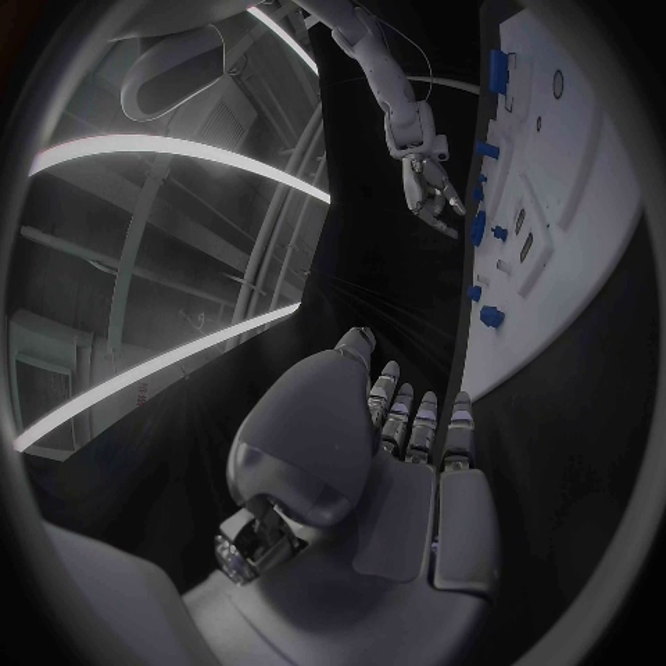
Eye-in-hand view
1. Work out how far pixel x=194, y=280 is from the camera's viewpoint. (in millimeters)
About 1844 mm
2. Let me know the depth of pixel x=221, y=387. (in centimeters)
About 80.4 cm
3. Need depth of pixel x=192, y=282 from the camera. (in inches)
About 71.7 in
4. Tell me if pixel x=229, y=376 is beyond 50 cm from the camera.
Yes
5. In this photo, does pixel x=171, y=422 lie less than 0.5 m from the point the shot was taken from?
No
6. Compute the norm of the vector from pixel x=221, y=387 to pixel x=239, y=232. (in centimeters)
About 205.6 cm
